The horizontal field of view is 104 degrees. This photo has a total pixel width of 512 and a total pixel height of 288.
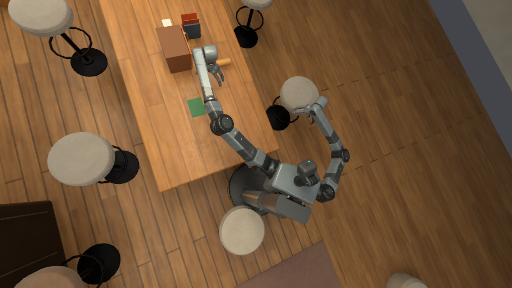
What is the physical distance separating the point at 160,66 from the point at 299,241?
2363 mm

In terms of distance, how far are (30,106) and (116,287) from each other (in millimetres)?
2022

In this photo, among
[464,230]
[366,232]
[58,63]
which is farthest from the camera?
[464,230]

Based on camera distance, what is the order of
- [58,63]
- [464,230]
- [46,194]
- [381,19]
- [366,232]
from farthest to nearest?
[381,19] → [464,230] → [366,232] → [58,63] → [46,194]

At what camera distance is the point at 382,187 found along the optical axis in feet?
9.338

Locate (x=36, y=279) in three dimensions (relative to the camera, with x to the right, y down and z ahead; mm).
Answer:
(-1377, 850, 1276)

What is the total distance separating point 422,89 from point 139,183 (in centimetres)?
442.3

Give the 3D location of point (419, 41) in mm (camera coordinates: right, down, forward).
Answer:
(2916, -1828, 3626)

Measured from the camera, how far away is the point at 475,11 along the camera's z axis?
4.047 meters

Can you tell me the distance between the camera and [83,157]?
1451mm

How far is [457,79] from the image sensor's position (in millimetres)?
3652

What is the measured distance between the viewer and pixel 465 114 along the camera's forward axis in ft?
11.540

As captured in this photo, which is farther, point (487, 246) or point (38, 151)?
point (487, 246)

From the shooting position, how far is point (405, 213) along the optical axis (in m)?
2.846

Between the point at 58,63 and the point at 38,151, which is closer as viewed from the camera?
the point at 38,151

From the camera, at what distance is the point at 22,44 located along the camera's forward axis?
218.8 cm

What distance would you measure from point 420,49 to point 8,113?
576.6 centimetres

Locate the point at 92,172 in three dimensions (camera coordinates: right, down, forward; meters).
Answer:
(-1.172, 0.204, 1.457)

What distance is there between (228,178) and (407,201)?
2563mm

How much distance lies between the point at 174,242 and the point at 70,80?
2.091 m

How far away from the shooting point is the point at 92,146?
1.483 meters

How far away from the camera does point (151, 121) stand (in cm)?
160.2

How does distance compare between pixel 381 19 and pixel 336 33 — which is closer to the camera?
pixel 336 33
